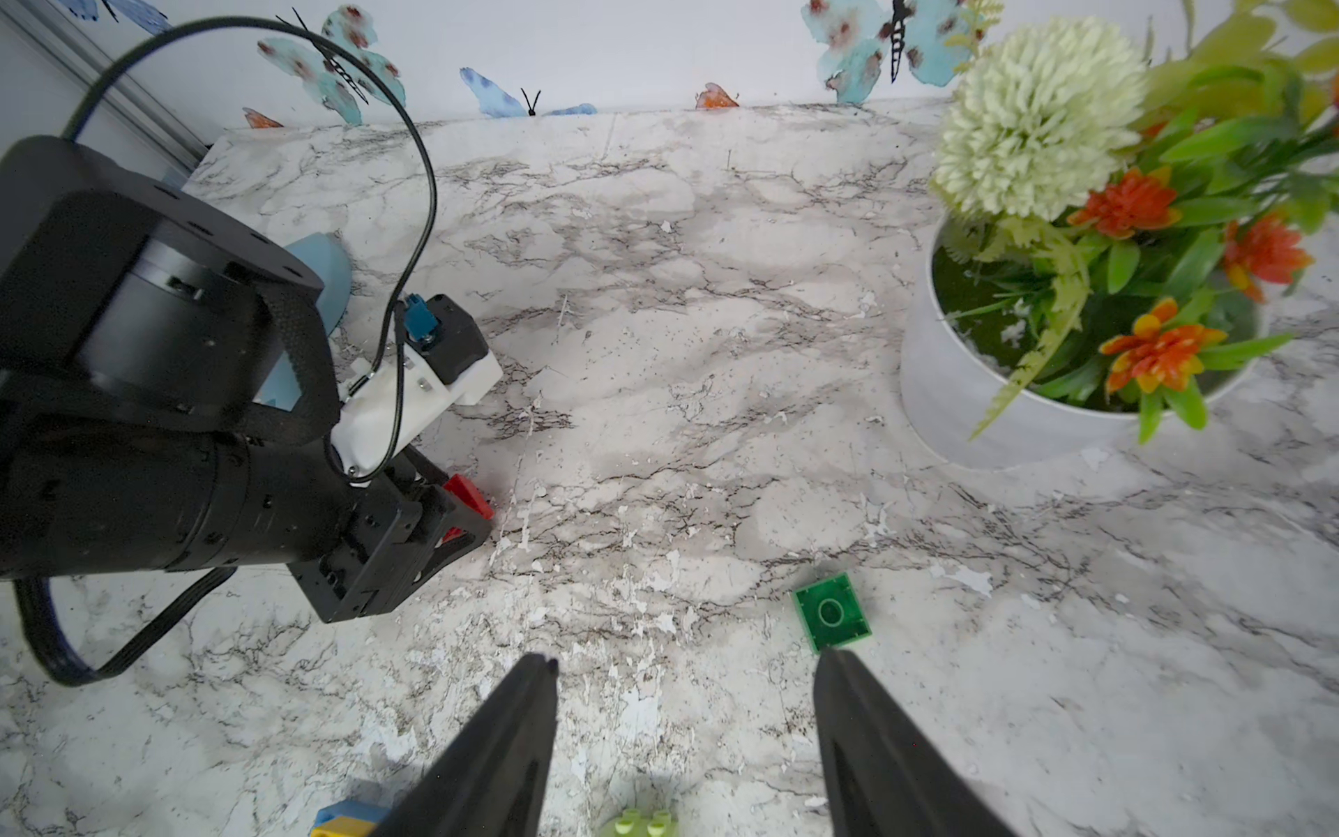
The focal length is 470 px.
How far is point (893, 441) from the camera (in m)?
0.309
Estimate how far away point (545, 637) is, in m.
0.292
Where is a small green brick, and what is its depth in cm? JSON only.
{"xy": [825, 602], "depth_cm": 26.0}
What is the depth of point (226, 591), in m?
0.336
